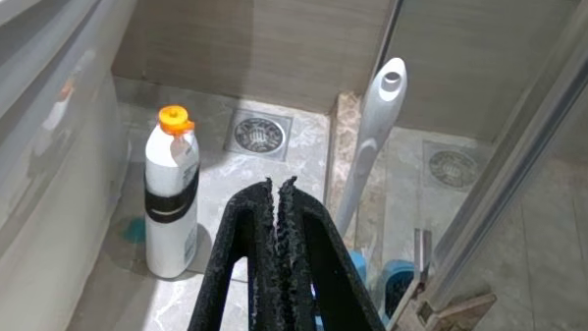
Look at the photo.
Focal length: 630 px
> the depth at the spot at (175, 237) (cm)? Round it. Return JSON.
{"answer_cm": 73}
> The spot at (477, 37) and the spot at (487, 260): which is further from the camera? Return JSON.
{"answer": "spot at (477, 37)"}
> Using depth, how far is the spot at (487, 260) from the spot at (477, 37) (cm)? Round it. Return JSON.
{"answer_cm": 44}
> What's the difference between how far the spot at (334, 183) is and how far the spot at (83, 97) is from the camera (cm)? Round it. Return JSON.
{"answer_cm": 39}
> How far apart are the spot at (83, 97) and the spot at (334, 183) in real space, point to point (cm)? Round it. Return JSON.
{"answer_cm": 46}
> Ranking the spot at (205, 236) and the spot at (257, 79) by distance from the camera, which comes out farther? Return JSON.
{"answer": "spot at (257, 79)"}
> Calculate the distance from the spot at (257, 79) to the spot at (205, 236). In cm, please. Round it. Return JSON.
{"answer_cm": 29}
